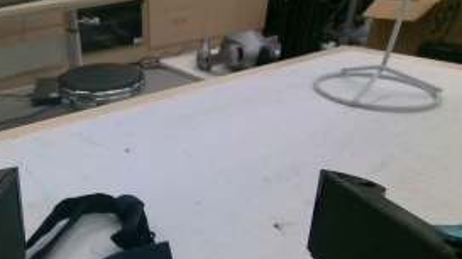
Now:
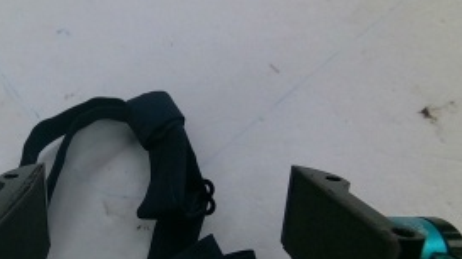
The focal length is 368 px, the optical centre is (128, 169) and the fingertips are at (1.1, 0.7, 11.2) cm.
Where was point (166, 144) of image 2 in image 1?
[131, 213]
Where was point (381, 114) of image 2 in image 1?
[253, 224]
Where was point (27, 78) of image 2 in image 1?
[60, 193]
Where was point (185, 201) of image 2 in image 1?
[137, 232]
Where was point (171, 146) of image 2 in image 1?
[134, 213]
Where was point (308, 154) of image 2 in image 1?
[213, 237]
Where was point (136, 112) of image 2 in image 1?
[117, 200]
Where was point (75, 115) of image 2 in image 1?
[82, 200]
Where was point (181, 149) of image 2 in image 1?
[138, 213]
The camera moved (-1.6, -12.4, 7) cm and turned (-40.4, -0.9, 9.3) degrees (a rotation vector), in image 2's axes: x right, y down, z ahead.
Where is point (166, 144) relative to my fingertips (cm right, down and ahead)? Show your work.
Match in image 1: (131, 213)
Lens distortion: small
Without the rotation = (131, 213) rotated by (40.4, 0.9, -9.3) degrees = (122, -76)
Parallax in y = -76 − 144 = -220 px
Pixels from centre = -76 − 169 = -245 px
Depth = (focal length × move down − pixels from centre × move ahead) ÷ parallax = (368 × (-12.4) − (-245) × 7) ÷ (-220) = (-4563.2 − (-1715)) ÷ (-220) = -2848.2 ÷ (-220) = 12.9 cm
Right of the camera = (x − centre x) × depth ÷ focal length = (166 − 128) × 12.9 ÷ 368 = 1.3 cm
Down from the camera = (y − centre y) × depth ÷ focal length = (144 − 169) × 12.9 ÷ 368 = -0.9 cm
From the fingertips = (right, down, depth) − fingertips = (1.3, -0.9, 12.9) − (1.1, 0.7, 11.2) = (0.2, -1.6, 1.7) cm
Between the fingers? no
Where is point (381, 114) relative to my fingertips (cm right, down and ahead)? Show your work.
Match in image 1: (253, 224)
Lens distortion: small
Without the rotation = (253, 224) rotated by (40.4, 0.9, -9.3) degrees = (268, -88)
Parallax in y = -88 − 114 = -202 px
Pixels from centre = -88 − 169 = -257 px
Depth = (focal length × move down − pixels from centre × move ahead) ÷ parallax = (368 × (-12.4) − (-257) × 7) ÷ (-202) = (-4563.2 − (-1799)) ÷ (-202) = -2764.2 ÷ (-202) = 13.7 cm
Right of the camera = (x − centre x) × depth ÷ focal length = (381 − 128) × 13.7 ÷ 368 = 9.4 cm
Down from the camera = (y − centre y) × depth ÷ focal length = (114 − 169) × 13.7 ÷ 368 = -2.0 cm
From the fingertips = (right, down, depth) − fingertips = (9.4, -2.0, 13.7) − (1.1, 0.7, 11.2) = (8.3, -2.7, 2.5) cm
Between the fingers? no
